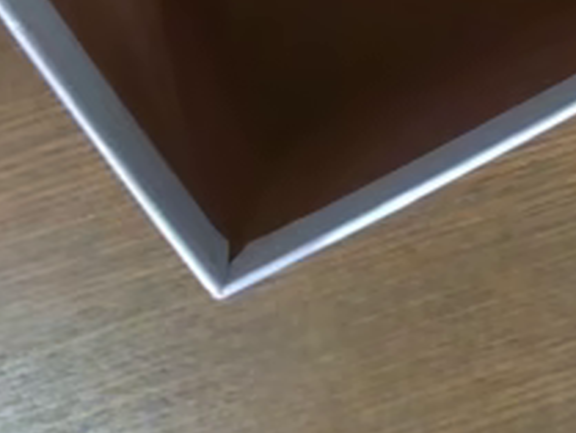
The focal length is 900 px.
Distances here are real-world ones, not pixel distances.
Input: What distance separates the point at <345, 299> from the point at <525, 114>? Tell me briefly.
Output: roughly 11.3cm
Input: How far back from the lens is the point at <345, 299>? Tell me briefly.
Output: Roughly 22.4cm.
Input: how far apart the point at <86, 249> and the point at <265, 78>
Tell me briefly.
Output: They're about 5.9cm apart.
